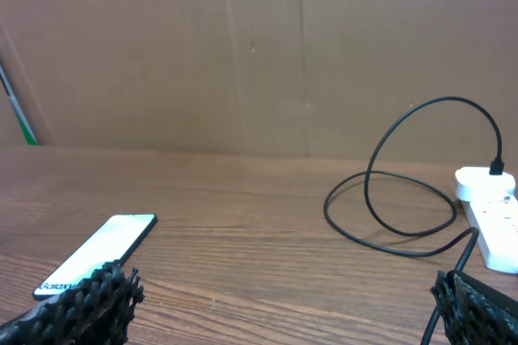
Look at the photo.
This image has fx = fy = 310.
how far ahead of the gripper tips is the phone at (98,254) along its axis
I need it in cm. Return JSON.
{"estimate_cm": 24.3}
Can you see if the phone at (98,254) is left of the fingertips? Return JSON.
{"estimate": true}
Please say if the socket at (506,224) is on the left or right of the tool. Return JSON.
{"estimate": "right"}
